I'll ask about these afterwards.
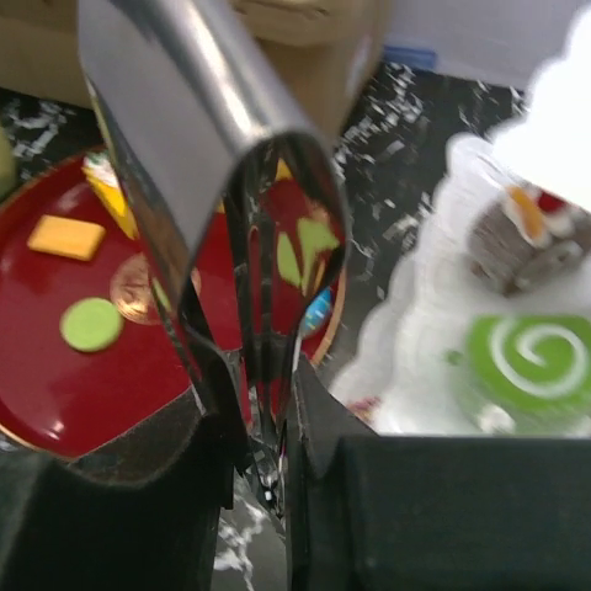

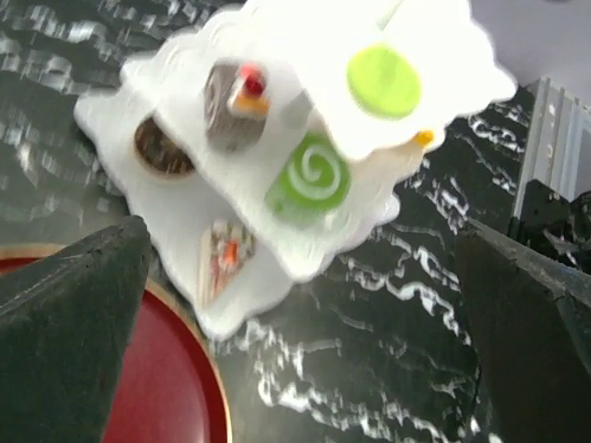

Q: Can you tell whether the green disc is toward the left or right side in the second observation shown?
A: Right
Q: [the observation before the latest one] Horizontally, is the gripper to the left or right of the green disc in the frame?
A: Right
